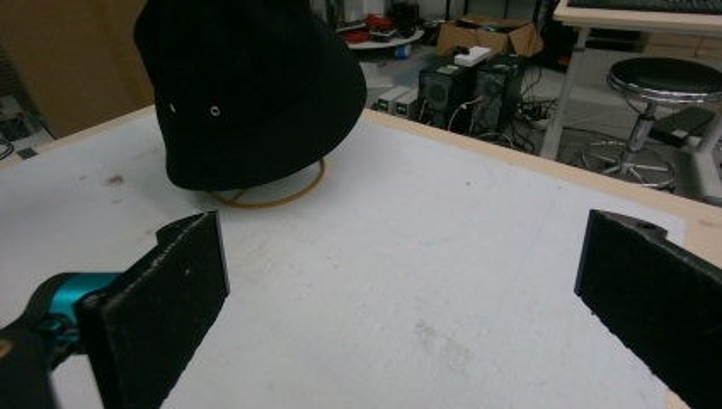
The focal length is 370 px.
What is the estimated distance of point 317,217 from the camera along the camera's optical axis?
42.5 cm

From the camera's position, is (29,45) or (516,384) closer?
(516,384)

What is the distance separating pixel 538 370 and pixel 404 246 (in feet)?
0.530

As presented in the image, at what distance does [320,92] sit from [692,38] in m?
2.454

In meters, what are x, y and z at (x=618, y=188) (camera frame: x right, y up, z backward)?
(0.322, 0.019, -0.458)

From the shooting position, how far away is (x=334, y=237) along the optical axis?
0.397 m

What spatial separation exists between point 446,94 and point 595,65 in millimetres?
1346

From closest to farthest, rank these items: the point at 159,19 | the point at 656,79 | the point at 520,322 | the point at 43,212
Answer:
the point at 520,322
the point at 159,19
the point at 43,212
the point at 656,79

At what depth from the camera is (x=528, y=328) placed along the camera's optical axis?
304 millimetres

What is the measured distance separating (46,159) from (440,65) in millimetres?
1512

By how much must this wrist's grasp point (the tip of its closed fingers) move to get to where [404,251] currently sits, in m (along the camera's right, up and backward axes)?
(0.036, -0.042, -0.265)

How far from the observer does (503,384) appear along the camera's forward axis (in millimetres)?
268

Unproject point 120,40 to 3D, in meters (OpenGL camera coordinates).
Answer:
(-1.053, 0.717, -1.607)

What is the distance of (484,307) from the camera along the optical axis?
32.1 cm

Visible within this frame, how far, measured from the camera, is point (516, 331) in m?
0.302

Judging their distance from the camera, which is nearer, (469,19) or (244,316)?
(244,316)

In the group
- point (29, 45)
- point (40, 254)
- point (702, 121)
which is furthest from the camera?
point (702, 121)

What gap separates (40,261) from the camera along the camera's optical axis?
385mm

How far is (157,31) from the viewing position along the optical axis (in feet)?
1.115

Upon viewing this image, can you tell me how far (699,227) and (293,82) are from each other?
0.457 m

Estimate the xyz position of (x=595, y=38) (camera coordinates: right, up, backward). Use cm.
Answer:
(141.8, 100.1, -222.0)

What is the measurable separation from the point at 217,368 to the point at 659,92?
1360mm

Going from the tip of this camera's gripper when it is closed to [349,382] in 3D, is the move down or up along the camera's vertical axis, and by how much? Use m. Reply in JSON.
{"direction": "down", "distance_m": 0.126}

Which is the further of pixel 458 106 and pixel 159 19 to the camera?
pixel 458 106

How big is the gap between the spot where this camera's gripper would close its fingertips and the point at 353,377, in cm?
20.6

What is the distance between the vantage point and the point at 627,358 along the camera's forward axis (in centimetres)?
28.1

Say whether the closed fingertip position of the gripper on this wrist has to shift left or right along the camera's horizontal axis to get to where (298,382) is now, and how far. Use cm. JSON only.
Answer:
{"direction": "left", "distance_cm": 5.5}
